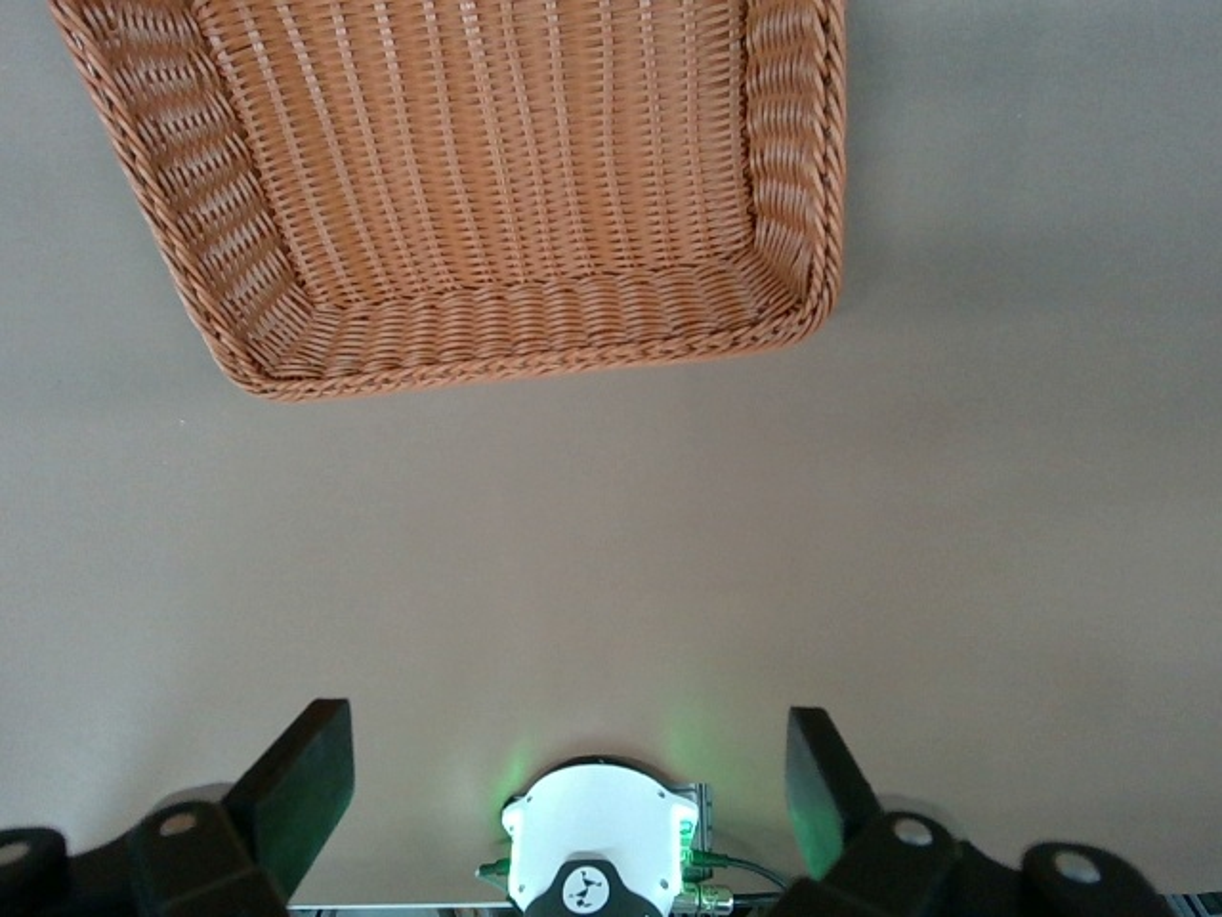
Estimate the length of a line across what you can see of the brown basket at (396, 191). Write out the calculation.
Physical size ≈ 34.6 cm
Edge pixels: (140, 199), (841, 199)
Size in pixels = 841 - 140 = 701 px
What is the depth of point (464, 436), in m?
0.505
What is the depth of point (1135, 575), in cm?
55.3
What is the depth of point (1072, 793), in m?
0.689
